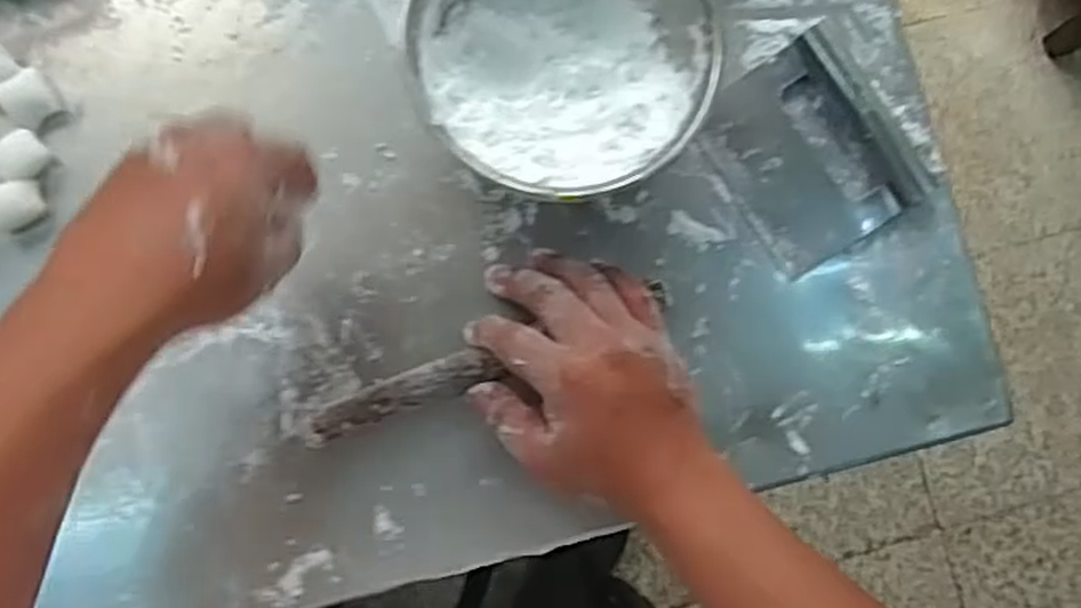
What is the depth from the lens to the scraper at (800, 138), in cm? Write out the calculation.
Edge pixels: (750, 72), (866, 241)
Physical span across the view ≈ 12.7 cm
Apparent span = √((866 − 750)² + (241 − 72)²) = 205 px
Focal length ≈ 920 px
Distance from the camera = focal length × physical span / apparent span = 920 × 12.7 / 205 = 57.0 cm
